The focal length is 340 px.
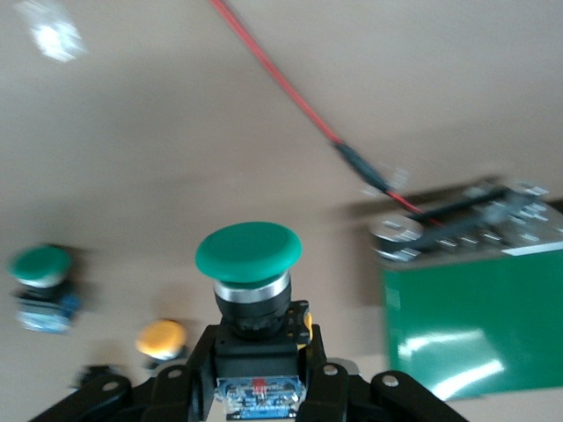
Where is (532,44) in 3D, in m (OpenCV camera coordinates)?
(0.163, -0.112, 0.222)

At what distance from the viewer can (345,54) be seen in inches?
8.84

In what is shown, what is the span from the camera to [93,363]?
37.1cm

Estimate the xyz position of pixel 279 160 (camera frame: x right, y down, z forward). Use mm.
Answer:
(-4, -41, 260)

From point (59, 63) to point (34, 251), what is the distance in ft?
0.52

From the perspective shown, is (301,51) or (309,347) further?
(301,51)

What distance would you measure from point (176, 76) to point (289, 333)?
18.8cm

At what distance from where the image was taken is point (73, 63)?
227 mm

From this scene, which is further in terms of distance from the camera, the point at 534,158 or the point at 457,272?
the point at 534,158

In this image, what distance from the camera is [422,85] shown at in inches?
9.21

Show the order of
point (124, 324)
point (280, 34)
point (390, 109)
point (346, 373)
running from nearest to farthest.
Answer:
point (346, 373)
point (280, 34)
point (390, 109)
point (124, 324)

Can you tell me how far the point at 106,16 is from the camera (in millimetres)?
214

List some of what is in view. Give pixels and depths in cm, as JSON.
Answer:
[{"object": "green button", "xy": [249, 264], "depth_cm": 11.6}]

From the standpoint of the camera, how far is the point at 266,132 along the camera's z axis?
250 mm

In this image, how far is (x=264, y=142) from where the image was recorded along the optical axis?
25.4 centimetres

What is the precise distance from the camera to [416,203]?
27.7 centimetres

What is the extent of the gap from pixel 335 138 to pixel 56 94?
0.655 ft

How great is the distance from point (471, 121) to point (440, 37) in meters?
0.06
